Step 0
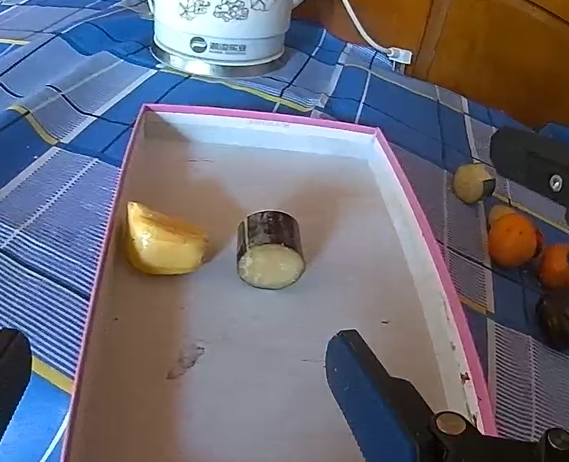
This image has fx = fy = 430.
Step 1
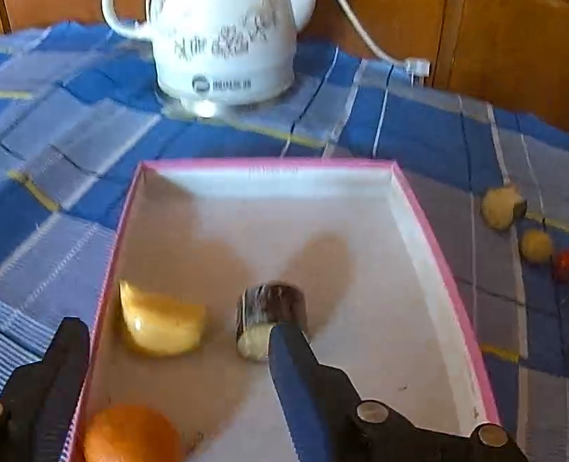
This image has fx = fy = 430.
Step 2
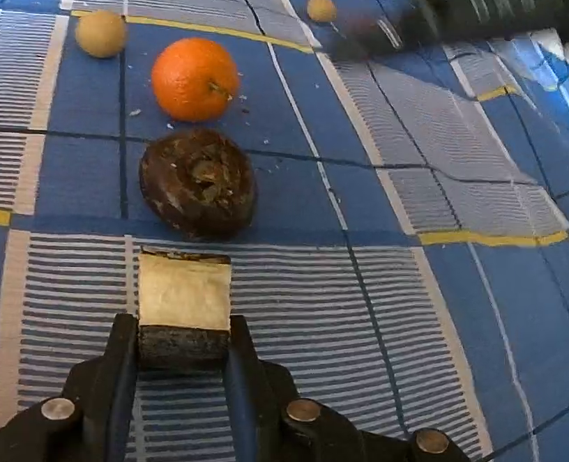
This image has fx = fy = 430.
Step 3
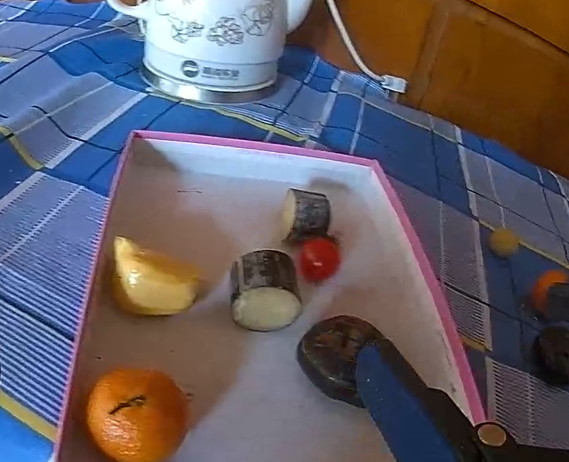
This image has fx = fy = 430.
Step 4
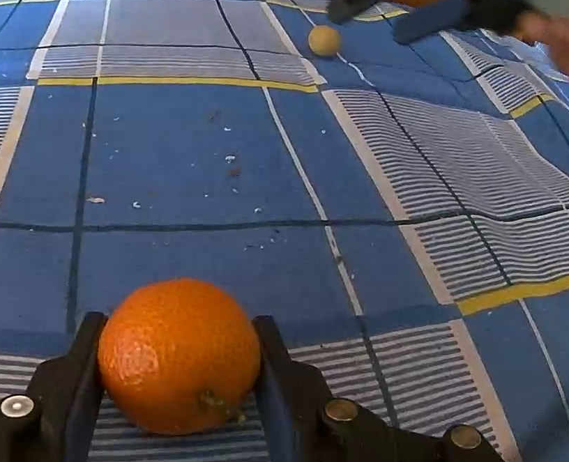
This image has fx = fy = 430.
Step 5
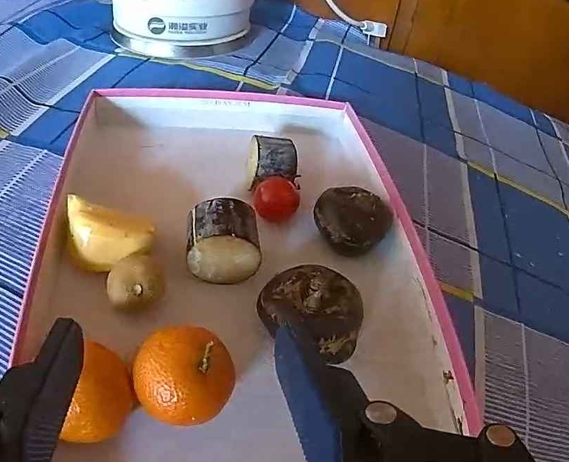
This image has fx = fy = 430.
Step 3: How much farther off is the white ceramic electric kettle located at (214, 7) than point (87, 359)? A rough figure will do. 182 mm
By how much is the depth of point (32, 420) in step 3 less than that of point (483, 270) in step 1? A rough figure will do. 138 mm
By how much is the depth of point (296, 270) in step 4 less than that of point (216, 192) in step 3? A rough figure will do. 145 mm
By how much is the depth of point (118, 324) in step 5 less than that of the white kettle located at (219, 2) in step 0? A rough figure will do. 179 mm
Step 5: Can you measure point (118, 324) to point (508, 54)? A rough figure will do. 580 mm
